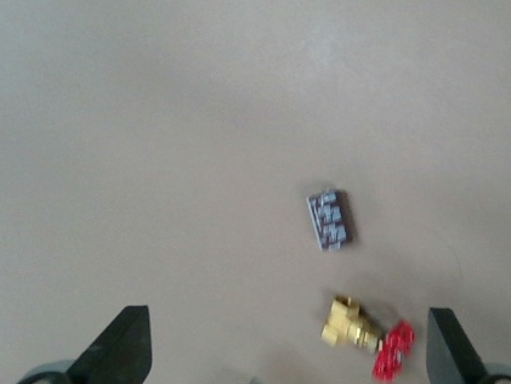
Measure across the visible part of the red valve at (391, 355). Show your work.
True size ≈ 4.9 cm
Endpoints: (379, 381), (407, 323)
Size in the image = √((407 - 379)² + (381 - 323)²) = 64 px
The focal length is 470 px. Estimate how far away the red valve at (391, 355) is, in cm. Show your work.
Distance = focal length × true size / size in the image = 470 × 4.9 / 64 = 36.0 cm
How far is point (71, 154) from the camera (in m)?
0.493
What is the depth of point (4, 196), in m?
0.521
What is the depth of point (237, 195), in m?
0.442
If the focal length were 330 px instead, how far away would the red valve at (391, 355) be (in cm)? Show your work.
Distance = focal length × true size / size in the image = 330 × 4.9 / 64 = 25.3 cm
